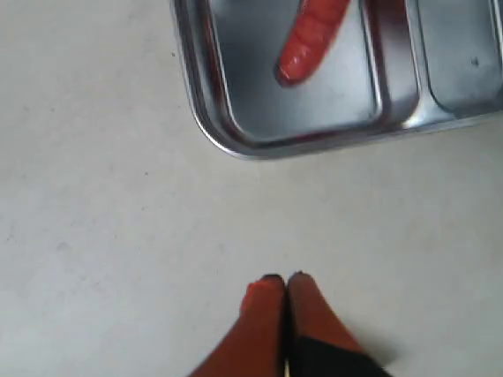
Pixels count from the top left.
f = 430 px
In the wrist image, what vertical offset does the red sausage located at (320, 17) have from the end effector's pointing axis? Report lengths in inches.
Up: 3.1 inches
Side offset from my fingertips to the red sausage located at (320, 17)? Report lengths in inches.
Right: 0.9 inches
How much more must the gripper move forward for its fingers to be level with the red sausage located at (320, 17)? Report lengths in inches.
7.1 inches
